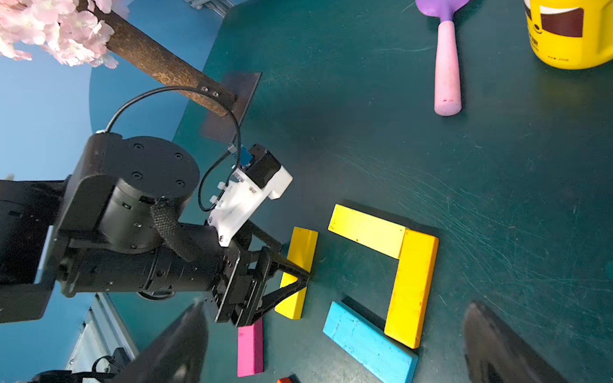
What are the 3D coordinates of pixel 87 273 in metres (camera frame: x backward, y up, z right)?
(-0.233, -0.054, -0.158)

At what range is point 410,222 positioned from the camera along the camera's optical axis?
293mm

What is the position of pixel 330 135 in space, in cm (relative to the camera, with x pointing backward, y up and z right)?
(-40.2, 7.4, 3.5)

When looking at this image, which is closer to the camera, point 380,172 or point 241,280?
point 241,280

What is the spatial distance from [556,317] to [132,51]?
601 mm

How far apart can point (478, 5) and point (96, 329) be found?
927mm

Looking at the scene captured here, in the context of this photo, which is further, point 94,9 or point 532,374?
point 94,9

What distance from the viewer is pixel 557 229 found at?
0.215 meters

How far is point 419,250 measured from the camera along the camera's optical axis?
0.880 ft

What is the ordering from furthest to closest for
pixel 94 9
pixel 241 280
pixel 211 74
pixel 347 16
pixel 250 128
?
pixel 211 74 → pixel 250 128 → pixel 347 16 → pixel 94 9 → pixel 241 280

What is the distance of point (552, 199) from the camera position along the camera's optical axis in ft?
0.726

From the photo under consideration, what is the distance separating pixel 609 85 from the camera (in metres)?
0.212

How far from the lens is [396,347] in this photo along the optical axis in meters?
0.260

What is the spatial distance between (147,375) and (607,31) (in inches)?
12.28

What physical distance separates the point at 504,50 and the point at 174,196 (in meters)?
0.327

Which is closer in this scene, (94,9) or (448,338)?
(448,338)

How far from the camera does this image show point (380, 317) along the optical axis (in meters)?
0.290

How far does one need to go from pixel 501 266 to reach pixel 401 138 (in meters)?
0.155

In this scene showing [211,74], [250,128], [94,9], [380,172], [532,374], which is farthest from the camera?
[211,74]

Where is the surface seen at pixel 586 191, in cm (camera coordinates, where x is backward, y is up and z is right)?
(-20.9, 0.0, 21.3)

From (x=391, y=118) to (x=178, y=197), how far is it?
24.7cm

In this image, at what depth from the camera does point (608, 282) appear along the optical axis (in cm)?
19.1

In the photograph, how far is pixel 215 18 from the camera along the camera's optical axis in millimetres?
826
